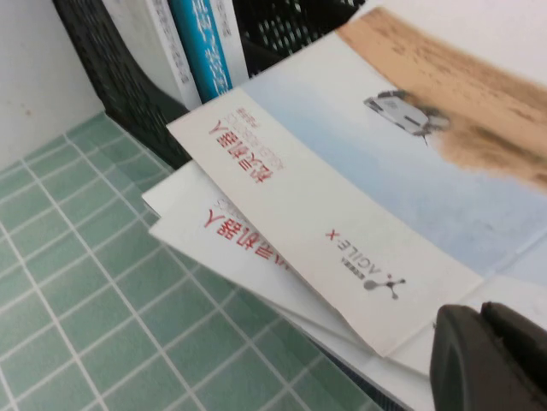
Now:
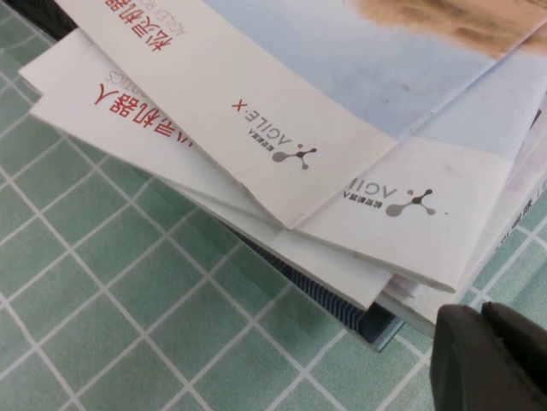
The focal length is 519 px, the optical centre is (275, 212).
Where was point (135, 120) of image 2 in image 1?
[238, 242]
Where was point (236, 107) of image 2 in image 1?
[329, 236]
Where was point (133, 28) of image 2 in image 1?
[240, 162]
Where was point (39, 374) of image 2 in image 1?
out of view
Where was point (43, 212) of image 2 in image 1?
[139, 314]
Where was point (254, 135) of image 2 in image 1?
[346, 263]
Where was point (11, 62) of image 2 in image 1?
[121, 176]
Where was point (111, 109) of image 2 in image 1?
[218, 232]
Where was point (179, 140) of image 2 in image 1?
[277, 263]
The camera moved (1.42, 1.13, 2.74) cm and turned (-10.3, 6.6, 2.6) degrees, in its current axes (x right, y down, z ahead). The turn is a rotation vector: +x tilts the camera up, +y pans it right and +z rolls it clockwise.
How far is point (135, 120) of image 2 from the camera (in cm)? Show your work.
Match in image 1: (238, 242)
Lens distortion: small
Corrected for the turn = (238, 242) rotated by (10.3, -6.6, -2.6) degrees = (176, 151)
Shift in x = 176 - 135 = 41 px
Pixels from centre = 176 - 275 = -99 px
Depth = (focal length * move right - pixels from centre * move ahead) / shift = (519 * 1.42 - (-99) * 2.74) / 41 = (736.98 - (-271.26)) / 41 = 1008.24 / 41 = 24.6 cm
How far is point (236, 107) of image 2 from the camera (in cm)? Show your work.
Match in image 1: (329, 236)
Lens distortion: small
Corrected for the turn = (329, 236) rotated by (10.3, -6.6, -2.6) degrees = (268, 141)
Shift in y = 141 - 107 = 34 px
Pixels from centre = 141 - 212 = -71 px
Depth = (focal length * move down - pixels from centre * move ahead) / shift = (519 * 1.13 - (-71) * 2.74) / 34 = (586.47 - (-194.54)) / 34 = 781.01 / 34 = 23.0 cm
